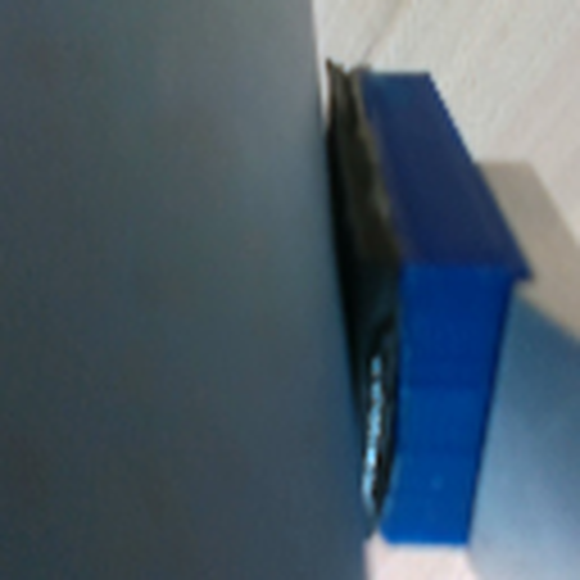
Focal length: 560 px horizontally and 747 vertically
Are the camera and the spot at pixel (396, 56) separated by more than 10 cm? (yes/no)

Yes.

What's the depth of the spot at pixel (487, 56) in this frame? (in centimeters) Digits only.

18.1

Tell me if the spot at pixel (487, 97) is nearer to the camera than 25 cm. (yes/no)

Yes.

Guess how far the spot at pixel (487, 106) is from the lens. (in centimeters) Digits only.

18.8

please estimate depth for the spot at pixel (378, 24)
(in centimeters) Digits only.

17.6

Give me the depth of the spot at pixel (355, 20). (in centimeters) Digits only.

17.6

